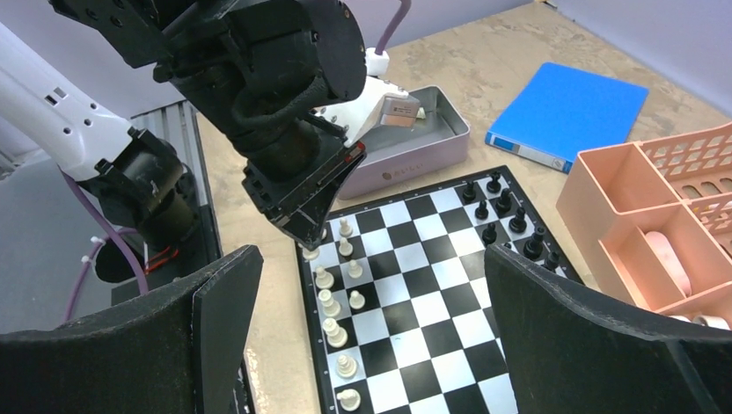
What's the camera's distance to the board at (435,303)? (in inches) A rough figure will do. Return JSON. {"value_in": 15}
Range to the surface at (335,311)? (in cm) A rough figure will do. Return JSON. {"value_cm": 39}
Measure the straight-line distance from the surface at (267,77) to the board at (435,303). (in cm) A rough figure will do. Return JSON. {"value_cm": 27}
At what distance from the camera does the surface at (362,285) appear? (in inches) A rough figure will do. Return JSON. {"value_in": 16}
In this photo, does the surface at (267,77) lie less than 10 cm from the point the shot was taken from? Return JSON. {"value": false}
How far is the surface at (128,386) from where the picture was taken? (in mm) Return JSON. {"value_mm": 70}
